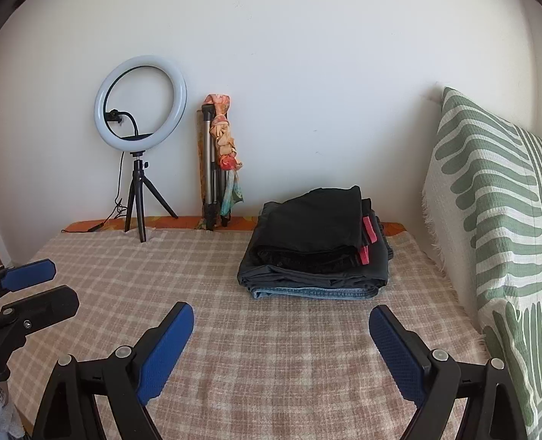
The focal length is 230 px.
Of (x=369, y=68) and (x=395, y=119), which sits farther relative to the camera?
(x=395, y=119)

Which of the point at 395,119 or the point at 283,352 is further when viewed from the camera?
the point at 395,119

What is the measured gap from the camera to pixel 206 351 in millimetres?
281

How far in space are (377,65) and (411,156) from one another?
256mm

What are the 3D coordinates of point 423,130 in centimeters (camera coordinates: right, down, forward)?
(39.7, -24.7, 49.3)

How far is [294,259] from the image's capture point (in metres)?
0.35

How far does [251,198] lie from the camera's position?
2.037 feet

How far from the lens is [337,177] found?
22.78 inches

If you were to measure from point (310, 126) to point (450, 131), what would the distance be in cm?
34.6

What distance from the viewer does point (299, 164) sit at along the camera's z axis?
57.1cm

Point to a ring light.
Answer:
(139, 60)

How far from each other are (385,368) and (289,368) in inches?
5.31

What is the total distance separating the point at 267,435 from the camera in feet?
0.58

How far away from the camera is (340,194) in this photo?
49.2 cm

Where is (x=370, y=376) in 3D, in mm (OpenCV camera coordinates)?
(130, 203, 237)

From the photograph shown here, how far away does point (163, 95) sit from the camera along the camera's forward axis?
486 millimetres

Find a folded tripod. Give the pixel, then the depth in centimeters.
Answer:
(210, 164), 51.1 centimeters

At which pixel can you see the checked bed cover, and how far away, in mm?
(277, 393), 228 mm

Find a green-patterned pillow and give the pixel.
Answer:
(505, 202)

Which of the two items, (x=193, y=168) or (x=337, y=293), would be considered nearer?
(x=337, y=293)

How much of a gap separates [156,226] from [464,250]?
30.48 inches
